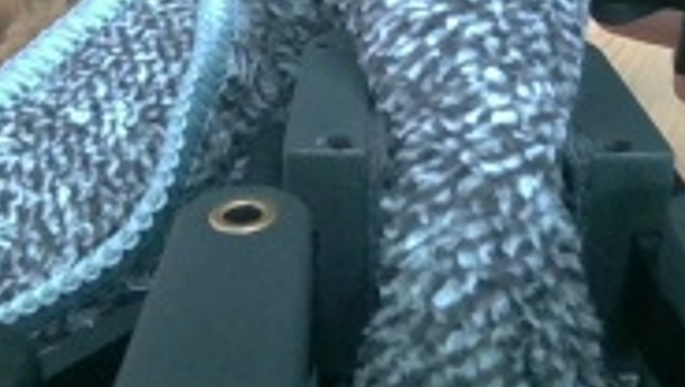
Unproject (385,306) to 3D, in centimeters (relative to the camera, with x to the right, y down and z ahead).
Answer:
(0.4, 1.1, 7.8)

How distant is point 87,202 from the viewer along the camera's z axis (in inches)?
4.10

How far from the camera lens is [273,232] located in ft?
0.236

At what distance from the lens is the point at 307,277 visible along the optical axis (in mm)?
67

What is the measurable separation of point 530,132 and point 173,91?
0.171ft

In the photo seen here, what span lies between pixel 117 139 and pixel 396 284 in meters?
0.048

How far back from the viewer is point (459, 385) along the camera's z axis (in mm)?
72

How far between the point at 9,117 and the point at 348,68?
0.045 metres

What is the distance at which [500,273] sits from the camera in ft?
0.243

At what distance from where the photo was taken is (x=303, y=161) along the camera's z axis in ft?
0.258

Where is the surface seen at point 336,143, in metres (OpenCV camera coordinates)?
(0.000, -0.005, 0.080)

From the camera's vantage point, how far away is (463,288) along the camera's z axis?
0.074 meters

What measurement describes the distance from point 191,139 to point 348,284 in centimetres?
3.8

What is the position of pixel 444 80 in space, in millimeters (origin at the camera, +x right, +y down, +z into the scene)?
(11, -12, 82)

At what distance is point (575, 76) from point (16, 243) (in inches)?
2.72

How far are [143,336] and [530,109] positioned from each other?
42 mm

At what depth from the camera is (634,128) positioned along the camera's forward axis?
3.25 inches

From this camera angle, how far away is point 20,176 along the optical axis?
0.103 meters
